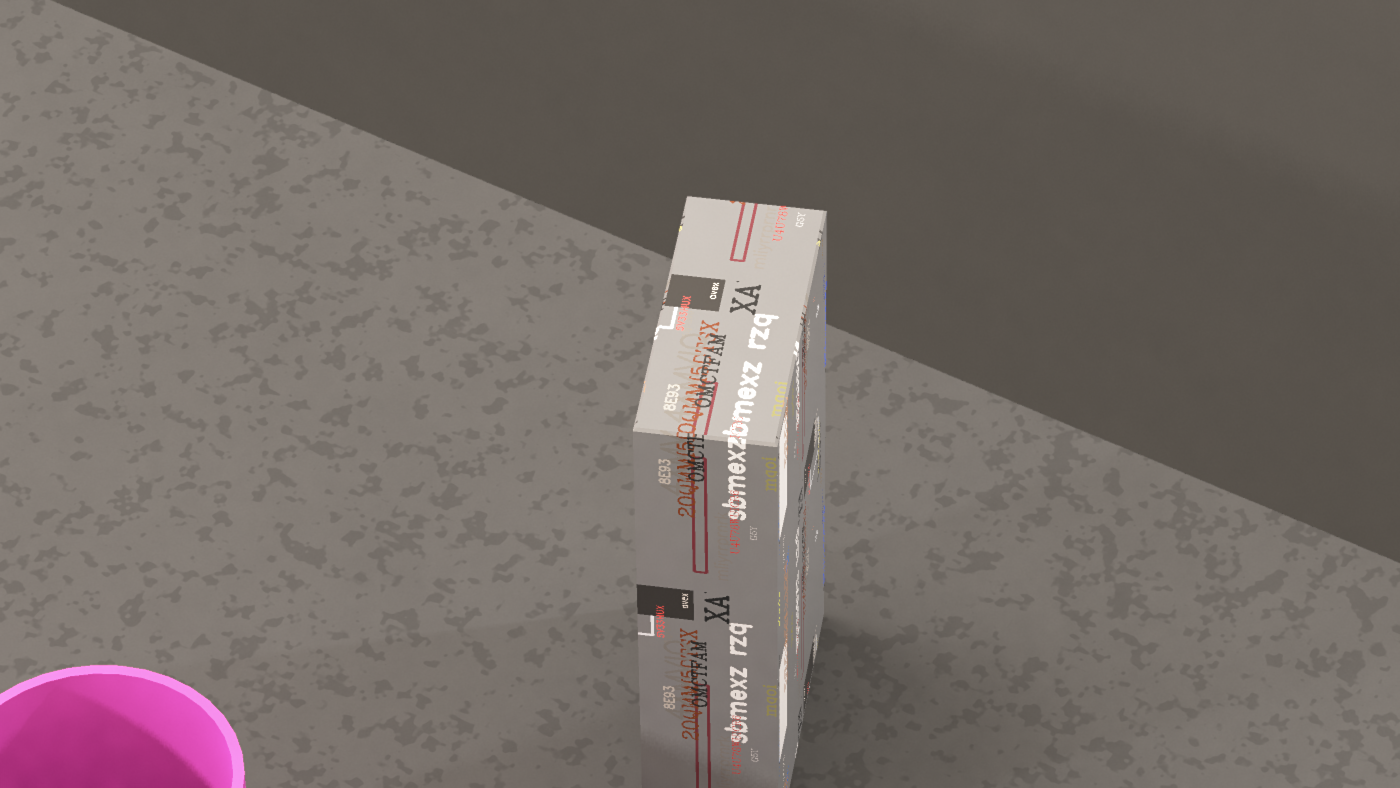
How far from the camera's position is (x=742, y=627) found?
5.662 feet

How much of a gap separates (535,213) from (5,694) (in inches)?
12.71

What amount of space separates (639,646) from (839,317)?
2.051 ft

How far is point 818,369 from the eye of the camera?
1.758 metres

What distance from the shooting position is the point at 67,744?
1.735m

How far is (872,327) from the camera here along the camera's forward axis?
7.695ft

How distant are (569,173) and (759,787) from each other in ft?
2.105

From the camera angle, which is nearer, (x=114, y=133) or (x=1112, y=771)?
(x=1112, y=771)

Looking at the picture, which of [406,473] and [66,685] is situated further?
[406,473]

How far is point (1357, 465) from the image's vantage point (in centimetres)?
225.0

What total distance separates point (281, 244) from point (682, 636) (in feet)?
0.932

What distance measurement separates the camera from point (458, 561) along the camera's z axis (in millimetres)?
1869

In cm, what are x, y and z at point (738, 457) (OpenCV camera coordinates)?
(1.0, 1.7, 167.7)

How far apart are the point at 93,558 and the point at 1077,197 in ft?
1.627

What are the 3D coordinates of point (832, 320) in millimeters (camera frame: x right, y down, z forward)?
(49, -27, 2355)

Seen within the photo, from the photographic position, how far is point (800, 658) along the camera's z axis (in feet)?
5.895

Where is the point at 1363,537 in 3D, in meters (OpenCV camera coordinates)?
(0.239, 0.052, 2.274)

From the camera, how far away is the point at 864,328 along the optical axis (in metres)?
2.348

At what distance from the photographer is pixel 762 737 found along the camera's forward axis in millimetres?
1758

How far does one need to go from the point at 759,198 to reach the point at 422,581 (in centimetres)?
49.6
